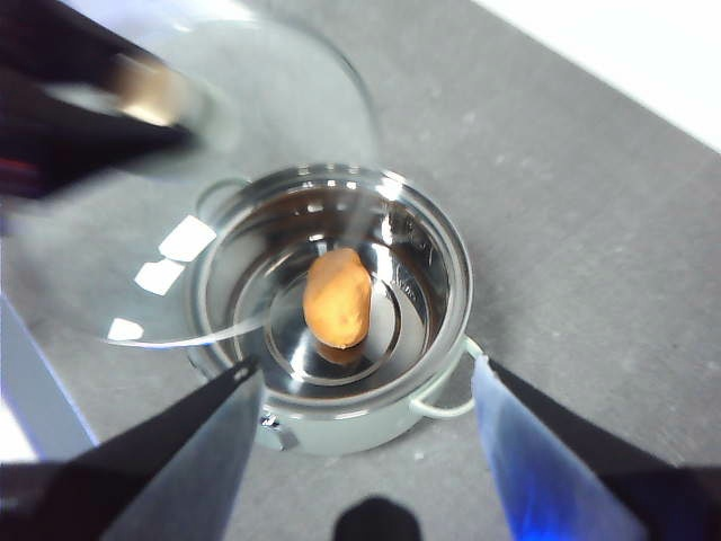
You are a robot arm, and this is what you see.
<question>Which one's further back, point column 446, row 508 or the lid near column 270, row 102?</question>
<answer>The lid near column 270, row 102.</answer>
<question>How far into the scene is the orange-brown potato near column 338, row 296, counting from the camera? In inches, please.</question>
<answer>17.3in.</answer>
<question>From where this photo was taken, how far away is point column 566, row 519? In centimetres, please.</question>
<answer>8.6cm.</answer>
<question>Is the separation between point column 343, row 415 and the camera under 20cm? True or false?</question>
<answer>False.</answer>
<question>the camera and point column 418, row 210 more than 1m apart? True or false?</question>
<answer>False.</answer>
